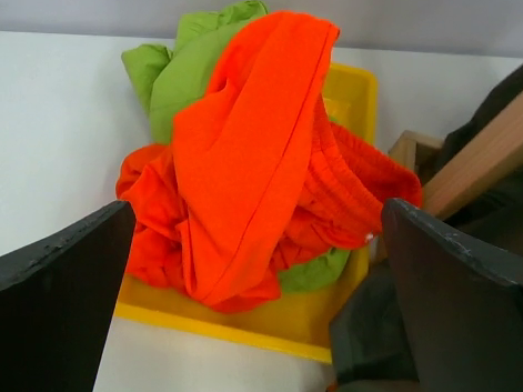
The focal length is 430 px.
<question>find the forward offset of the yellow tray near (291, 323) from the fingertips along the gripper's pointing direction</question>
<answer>2.8 in along the approach axis.</answer>
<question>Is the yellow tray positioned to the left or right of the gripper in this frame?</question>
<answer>The yellow tray? right.</answer>
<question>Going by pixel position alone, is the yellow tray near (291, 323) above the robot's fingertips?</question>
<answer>No.</answer>
